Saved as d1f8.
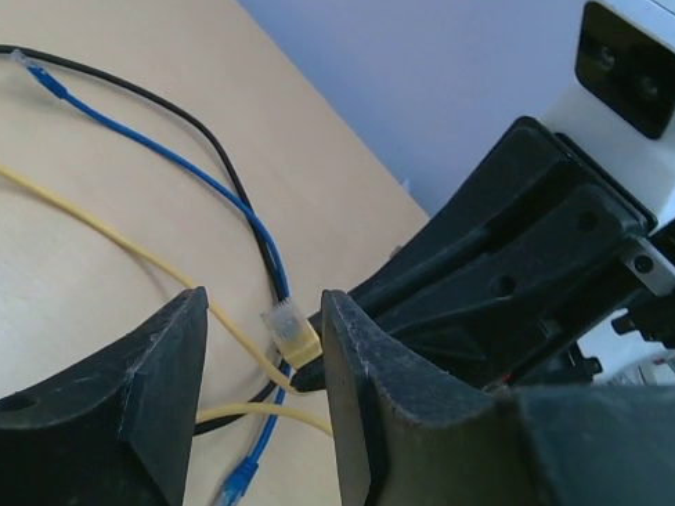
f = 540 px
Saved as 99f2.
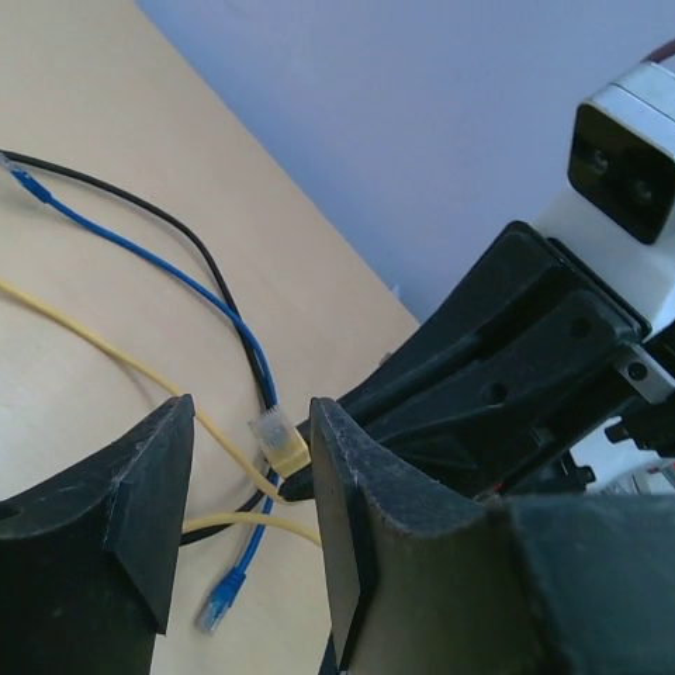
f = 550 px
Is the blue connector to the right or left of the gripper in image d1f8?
left
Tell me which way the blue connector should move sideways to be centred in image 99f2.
right
